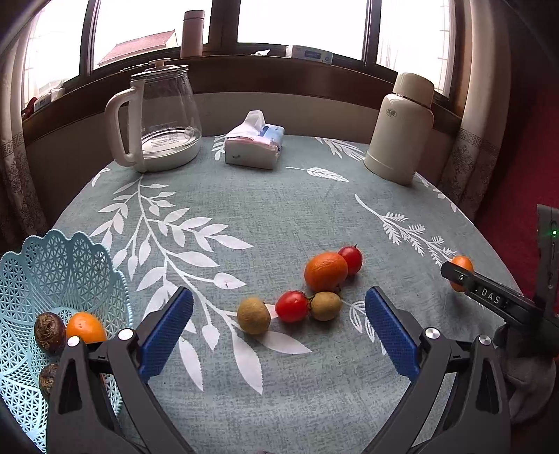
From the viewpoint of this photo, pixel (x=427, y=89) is 282 millimeters away.
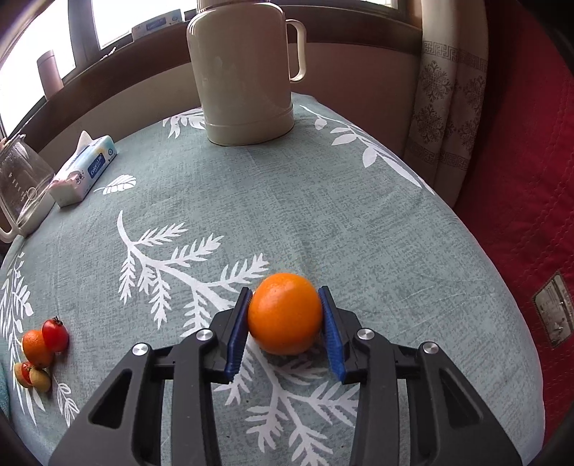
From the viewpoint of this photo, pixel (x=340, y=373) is 64 millimeters away.
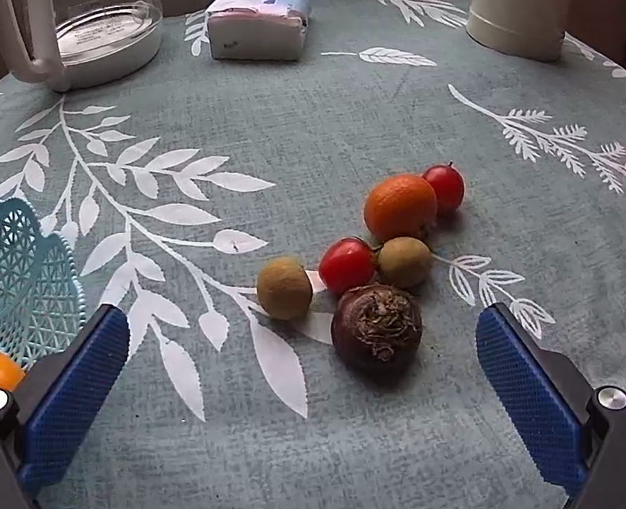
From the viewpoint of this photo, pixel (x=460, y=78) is 355 millimeters away.
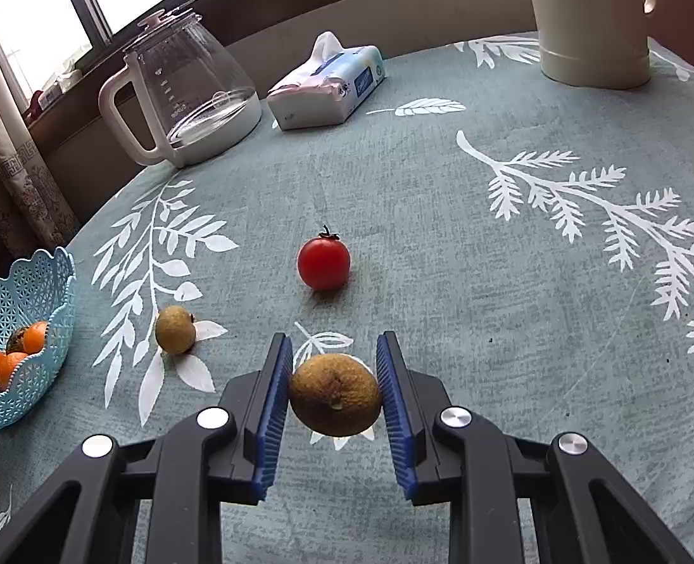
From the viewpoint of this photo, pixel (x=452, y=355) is 163 millimeters away.
